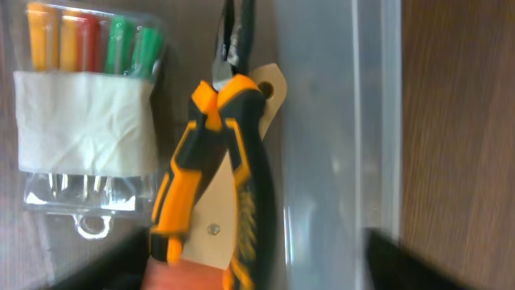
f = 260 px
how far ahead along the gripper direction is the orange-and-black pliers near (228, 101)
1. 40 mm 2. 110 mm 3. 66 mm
3
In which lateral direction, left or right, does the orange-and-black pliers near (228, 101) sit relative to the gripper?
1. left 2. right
1
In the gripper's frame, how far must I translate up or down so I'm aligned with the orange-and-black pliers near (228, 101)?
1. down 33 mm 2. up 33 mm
2
